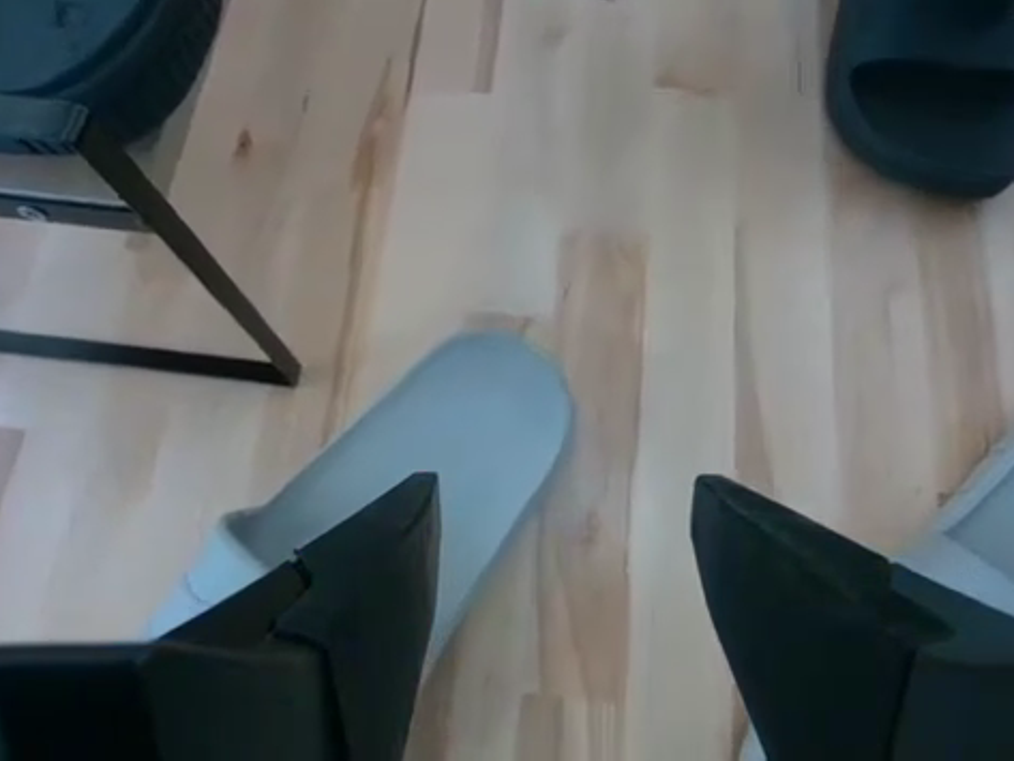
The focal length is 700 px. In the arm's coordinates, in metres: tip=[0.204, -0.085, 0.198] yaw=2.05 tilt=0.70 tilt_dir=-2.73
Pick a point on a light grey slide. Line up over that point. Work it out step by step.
Light grey slide: at (468, 421)
Spot straight below the gripper: (505, 586)
Error right in the image ≈ -0.017 m
Error up in the image ≈ 0.066 m
Image right, in the arm's axes = (cos(yaw), sin(yaw)) = (cos(2.05), sin(2.05)) = (-0.461, 0.887)
Image up, in the arm's axes = (-sin(yaw), cos(yaw)) = (-0.887, -0.461)
Move = error right · image right + error up · image up = -0.017 · (-0.461, 0.887) + 0.066 · (-0.887, -0.461) = (-0.051, -0.046) m
New position = tip + move = (0.204, -0.085) + (-0.051, -0.046) = (0.153, -0.131) m
Distance to move = √((-0.051)² + (-0.046)²) = 0.069 m
Lined up before moving (within 0.02 m)? 0.069 ≥ 0.02, so no
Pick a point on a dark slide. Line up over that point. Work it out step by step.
Dark slide: at (940, 56)
Spot straight below the gripper: (505, 586)
Error right in the image ≈ 0.200 m
Error up in the image ≈ 0.235 m
Image right, in the arm's axes = (cos(yaw), sin(yaw)) = (cos(2.05), sin(2.05)) = (-0.461, 0.887)
Image up, in the arm's axes = (-sin(yaw), cos(yaw)) = (-0.887, -0.461)
Move = error right · image right + error up · image up = 0.200 · (-0.461, 0.887) + 0.235 · (-0.887, -0.461) = (-0.301, 0.069) m
New position = tip + move = (0.204, -0.085) + (-0.301, 0.069) = (-0.097, -0.016) m
Distance to move = √((-0.301)² + 0.069²) = 0.309 m
Lined up before moving (within 0.02 m)? 0.309 ≥ 0.02, so no
